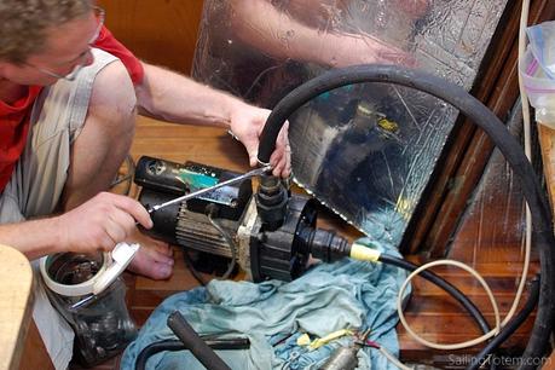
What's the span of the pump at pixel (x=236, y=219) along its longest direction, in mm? 418 mm
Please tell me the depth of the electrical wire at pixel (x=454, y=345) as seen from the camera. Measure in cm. 201.5 cm
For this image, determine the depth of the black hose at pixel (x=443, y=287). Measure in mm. 2067 mm
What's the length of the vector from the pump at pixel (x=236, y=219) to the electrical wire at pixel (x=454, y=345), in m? 0.474 m
